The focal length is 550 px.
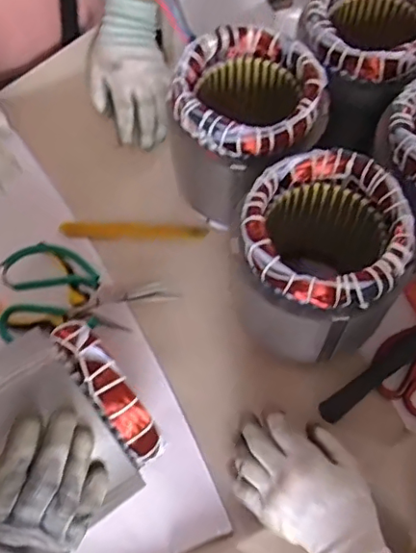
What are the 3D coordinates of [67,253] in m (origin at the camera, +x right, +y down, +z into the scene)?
(-0.150, -0.024, 0.605)

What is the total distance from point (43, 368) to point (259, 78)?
377 mm

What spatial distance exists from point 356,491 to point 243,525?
4.23 inches

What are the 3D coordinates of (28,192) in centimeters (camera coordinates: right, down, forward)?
(-20.0, -9.2, 63.2)

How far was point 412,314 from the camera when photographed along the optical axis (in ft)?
1.913

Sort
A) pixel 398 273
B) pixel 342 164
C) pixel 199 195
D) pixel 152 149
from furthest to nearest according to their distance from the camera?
pixel 152 149
pixel 199 195
pixel 342 164
pixel 398 273

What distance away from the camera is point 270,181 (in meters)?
0.474

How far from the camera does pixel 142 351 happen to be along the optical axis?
56.8 centimetres

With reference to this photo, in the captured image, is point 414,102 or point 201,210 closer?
point 414,102

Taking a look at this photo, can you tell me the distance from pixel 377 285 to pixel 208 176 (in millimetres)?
258

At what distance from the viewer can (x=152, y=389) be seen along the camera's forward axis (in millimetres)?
551

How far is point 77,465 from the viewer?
14.21 inches

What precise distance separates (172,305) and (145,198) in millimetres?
165

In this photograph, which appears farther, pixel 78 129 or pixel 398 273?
pixel 78 129

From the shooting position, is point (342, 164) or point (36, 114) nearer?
point (342, 164)

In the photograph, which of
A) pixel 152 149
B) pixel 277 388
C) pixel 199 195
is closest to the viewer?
pixel 277 388

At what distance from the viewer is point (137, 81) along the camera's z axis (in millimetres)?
689

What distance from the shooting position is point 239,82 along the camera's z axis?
602mm

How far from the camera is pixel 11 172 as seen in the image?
564 millimetres

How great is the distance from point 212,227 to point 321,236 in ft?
0.436

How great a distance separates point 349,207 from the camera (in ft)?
1.687

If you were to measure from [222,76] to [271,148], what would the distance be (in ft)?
0.418

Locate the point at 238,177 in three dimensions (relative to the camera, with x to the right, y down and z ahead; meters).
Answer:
(0.029, -0.092, 0.526)
